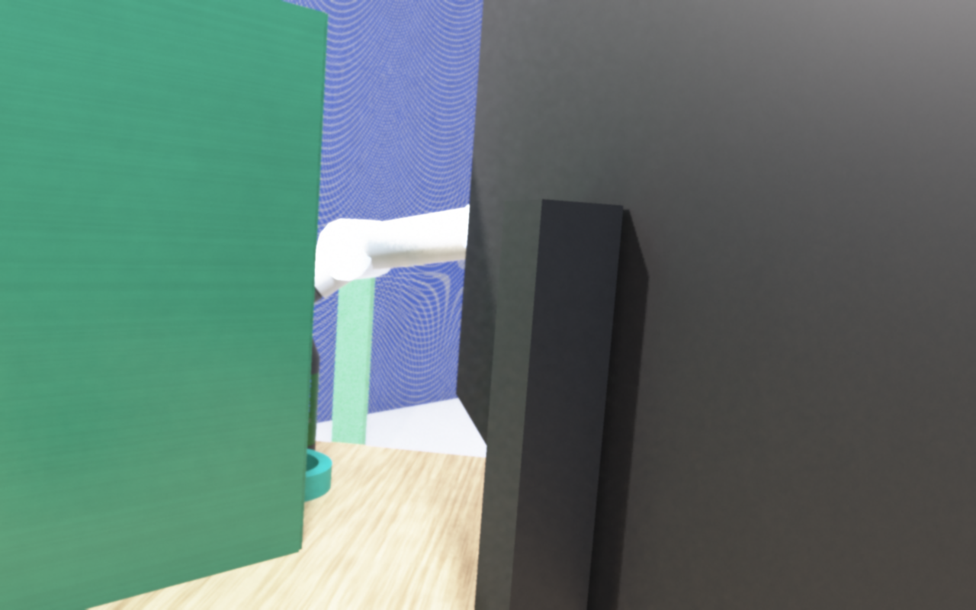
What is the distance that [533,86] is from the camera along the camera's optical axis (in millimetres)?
360

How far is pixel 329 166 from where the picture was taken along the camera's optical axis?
12.567 feet

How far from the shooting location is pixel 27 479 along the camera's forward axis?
18.62 inches

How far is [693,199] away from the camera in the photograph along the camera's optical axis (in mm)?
187

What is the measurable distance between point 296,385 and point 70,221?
19.8 cm

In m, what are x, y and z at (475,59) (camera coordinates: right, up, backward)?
(-0.073, 1.431, -4.491)

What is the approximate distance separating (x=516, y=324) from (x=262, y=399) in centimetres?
37.6

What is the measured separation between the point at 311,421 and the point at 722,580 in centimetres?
72.1

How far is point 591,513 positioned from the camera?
0.786 feet

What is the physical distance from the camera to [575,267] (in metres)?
0.229

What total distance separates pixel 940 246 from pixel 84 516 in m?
0.528

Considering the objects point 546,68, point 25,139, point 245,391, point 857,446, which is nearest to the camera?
point 857,446

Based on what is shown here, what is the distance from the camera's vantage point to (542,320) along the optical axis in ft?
0.753

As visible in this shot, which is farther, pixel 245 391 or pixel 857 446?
pixel 245 391

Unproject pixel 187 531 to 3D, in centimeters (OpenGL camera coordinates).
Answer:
(-21.4, -16.1, -54.8)

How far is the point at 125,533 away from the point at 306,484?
214 mm

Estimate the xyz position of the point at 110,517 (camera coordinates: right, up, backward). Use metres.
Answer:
(-0.249, -0.140, -0.510)

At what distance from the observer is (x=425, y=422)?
414.9cm

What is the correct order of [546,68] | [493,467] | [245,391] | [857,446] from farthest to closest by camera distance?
[245,391], [546,68], [493,467], [857,446]

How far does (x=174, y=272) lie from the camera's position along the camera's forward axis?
20.39 inches

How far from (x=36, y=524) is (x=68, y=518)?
1.8 cm

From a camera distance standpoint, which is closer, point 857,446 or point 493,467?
point 857,446

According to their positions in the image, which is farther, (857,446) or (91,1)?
(91,1)
